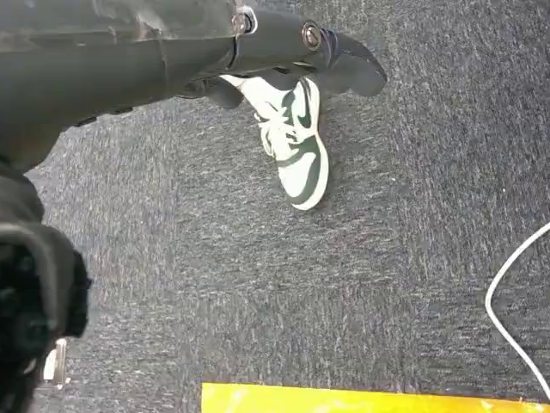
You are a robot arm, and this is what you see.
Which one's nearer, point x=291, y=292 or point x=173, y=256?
Point x=291, y=292.
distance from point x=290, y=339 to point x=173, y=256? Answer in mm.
312 millimeters.
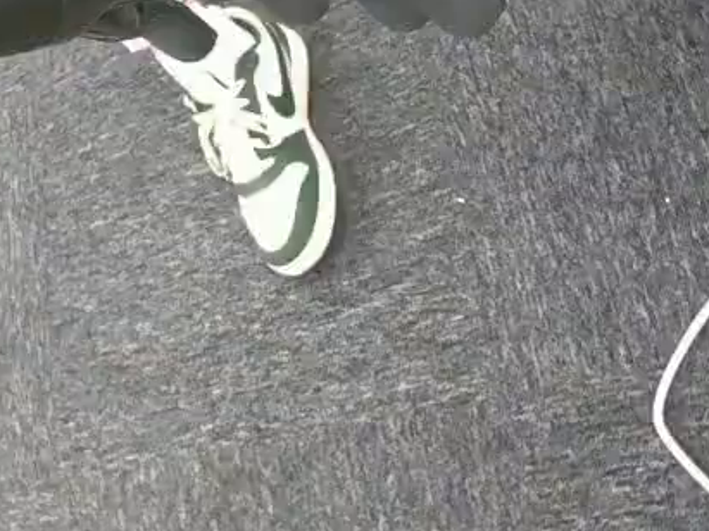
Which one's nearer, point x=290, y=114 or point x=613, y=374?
Point x=613, y=374.
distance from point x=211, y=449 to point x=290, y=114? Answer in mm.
302 millimeters.
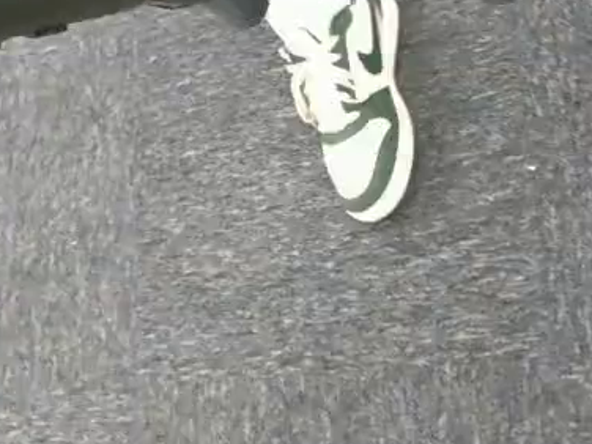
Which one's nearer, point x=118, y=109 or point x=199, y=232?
Point x=199, y=232.
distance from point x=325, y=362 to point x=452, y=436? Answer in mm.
139 millimeters.
